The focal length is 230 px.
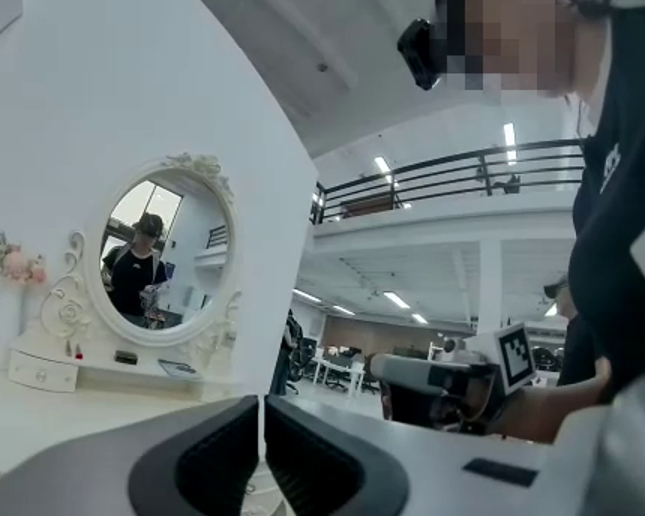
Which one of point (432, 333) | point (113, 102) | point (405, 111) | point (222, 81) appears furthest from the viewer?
point (432, 333)

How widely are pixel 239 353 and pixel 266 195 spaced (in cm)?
71.8

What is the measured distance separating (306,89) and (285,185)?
391.4 cm

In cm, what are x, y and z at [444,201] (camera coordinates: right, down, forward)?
(145.6, -67.3, 268.0)

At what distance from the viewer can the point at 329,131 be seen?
173.72 inches

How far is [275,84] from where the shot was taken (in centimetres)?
375.1

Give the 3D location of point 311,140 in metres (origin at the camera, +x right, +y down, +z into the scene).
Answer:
(-0.147, -2.455, 4.591)

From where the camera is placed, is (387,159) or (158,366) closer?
(158,366)

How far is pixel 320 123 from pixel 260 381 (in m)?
4.803

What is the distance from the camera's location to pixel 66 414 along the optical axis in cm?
20.4

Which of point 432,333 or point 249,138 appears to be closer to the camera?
point 249,138

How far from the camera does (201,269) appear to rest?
2.527 ft

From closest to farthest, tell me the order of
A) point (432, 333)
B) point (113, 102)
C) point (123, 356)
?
1. point (123, 356)
2. point (113, 102)
3. point (432, 333)

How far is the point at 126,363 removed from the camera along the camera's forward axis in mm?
429

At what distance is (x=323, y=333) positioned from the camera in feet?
16.229

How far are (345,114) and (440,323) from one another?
4.843 m

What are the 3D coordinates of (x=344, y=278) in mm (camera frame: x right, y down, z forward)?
(429, 389, 4500)

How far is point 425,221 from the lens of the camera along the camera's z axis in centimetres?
279.3

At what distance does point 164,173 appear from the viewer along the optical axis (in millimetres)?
637

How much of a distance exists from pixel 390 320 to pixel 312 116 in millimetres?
4644

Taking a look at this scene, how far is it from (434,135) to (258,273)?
4.823m

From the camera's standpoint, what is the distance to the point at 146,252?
60.7cm
